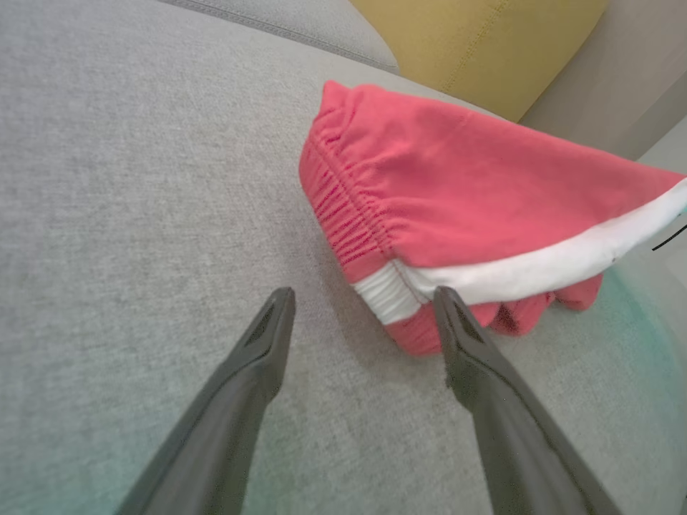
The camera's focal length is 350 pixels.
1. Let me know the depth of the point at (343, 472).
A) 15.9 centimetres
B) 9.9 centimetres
B
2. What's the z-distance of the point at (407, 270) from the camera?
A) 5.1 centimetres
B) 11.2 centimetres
B
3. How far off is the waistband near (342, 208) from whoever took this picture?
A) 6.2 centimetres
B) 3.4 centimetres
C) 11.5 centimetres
C
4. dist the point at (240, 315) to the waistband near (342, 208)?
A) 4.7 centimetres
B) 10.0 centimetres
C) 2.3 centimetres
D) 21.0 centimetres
A
